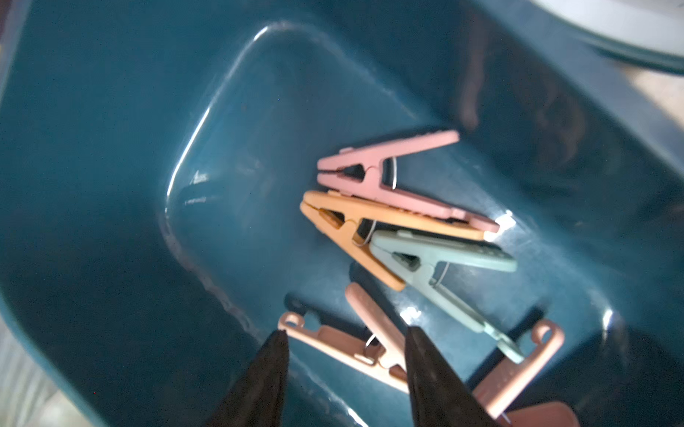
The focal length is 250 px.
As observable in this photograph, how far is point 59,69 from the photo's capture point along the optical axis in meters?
0.080

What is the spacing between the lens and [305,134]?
0.406ft

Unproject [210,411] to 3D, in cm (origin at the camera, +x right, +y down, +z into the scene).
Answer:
(-5.6, 7.8, 10.7)

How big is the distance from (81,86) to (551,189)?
16.4 cm

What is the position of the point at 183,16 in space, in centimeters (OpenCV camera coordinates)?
(-5.9, -6.8, 9.1)

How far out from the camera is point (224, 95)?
125mm

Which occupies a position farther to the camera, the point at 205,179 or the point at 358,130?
the point at 205,179

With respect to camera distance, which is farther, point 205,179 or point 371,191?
point 205,179

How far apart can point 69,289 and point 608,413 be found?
223mm

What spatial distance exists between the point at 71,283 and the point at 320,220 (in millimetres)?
105

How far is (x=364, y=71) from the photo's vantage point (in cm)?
11.2

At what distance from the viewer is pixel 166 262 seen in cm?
13.6

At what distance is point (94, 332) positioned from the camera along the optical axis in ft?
0.333

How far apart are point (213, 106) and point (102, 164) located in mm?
53

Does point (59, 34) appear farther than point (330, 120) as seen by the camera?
No

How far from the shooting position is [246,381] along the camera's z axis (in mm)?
70

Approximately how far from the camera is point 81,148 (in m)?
0.099

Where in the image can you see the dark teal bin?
[101, 144]
